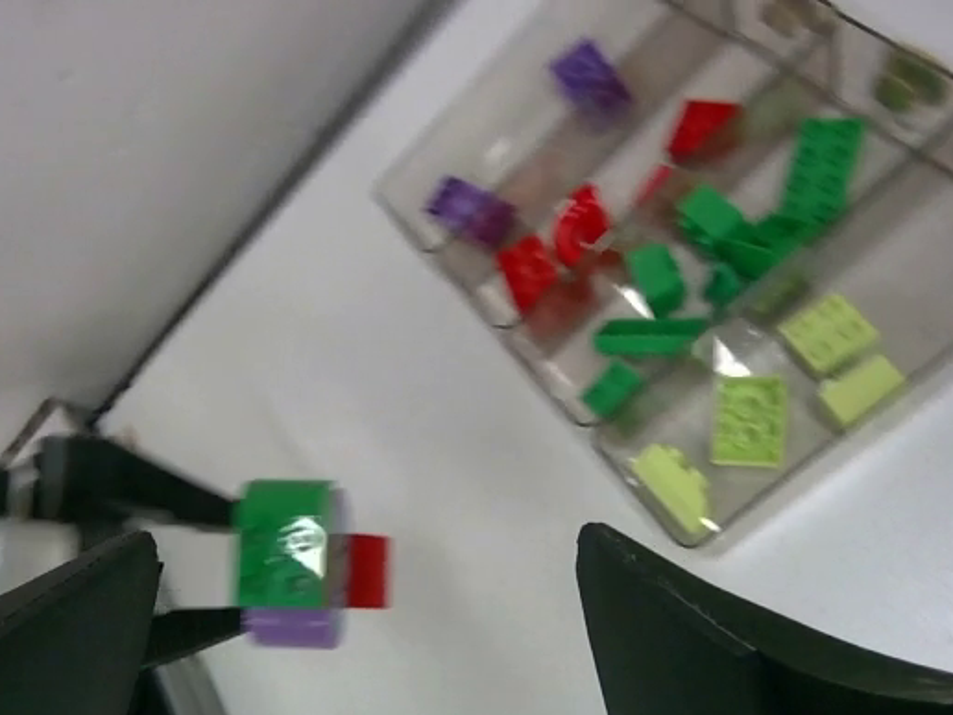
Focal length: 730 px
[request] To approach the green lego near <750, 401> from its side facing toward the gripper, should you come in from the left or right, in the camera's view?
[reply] left
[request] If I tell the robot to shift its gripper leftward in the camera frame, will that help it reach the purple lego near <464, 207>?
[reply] no
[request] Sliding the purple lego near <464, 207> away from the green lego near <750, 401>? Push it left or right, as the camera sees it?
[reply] left
